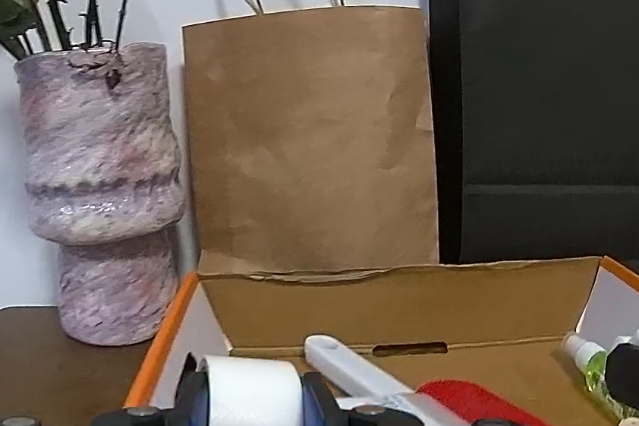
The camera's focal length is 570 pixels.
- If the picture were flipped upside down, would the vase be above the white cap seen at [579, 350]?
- No.
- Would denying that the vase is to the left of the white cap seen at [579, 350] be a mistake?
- Yes.
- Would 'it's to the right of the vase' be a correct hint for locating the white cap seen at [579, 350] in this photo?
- Yes.
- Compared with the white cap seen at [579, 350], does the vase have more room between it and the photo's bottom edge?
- Yes.
